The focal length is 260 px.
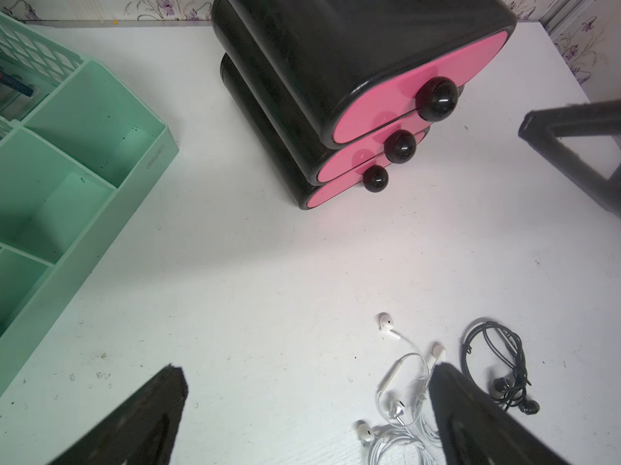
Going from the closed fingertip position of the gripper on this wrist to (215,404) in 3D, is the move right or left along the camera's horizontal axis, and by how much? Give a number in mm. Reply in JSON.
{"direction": "left", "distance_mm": 90}

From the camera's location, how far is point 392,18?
17.2 centimetres

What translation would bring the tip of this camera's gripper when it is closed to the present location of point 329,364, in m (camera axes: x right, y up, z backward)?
(0.020, -0.081, -0.182)

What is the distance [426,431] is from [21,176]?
44.3cm

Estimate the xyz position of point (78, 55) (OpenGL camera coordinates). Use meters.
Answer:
(-0.210, 0.150, -0.233)

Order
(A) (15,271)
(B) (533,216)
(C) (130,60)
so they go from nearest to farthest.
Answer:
(A) (15,271), (C) (130,60), (B) (533,216)

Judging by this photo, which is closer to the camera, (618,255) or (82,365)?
(82,365)

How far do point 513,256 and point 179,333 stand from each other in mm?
425

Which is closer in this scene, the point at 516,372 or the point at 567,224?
the point at 516,372

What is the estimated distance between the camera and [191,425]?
0.243 m

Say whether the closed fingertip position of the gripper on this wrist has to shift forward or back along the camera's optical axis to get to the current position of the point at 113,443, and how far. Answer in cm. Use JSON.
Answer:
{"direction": "back", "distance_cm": 3.3}

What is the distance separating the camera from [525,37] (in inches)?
20.29

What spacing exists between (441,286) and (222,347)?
0.865 feet

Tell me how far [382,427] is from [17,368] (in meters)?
0.341

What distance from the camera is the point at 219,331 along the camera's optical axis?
26.9cm

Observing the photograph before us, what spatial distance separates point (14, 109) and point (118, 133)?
0.392 feet

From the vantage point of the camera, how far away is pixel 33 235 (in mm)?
243

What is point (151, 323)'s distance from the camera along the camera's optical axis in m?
0.260

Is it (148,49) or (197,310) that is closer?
(197,310)

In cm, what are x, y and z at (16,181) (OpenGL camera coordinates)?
(-25.0, 4.1, -22.0)

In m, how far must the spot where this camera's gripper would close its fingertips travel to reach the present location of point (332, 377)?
0.203

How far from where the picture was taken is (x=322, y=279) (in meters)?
0.303

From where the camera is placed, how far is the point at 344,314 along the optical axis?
0.970ft

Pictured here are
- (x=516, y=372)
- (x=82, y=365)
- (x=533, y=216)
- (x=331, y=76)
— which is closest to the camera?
(x=331, y=76)

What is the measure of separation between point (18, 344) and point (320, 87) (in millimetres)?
311

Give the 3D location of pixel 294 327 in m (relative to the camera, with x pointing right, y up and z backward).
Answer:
(-0.018, -0.096, -0.283)

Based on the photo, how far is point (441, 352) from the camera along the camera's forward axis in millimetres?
294
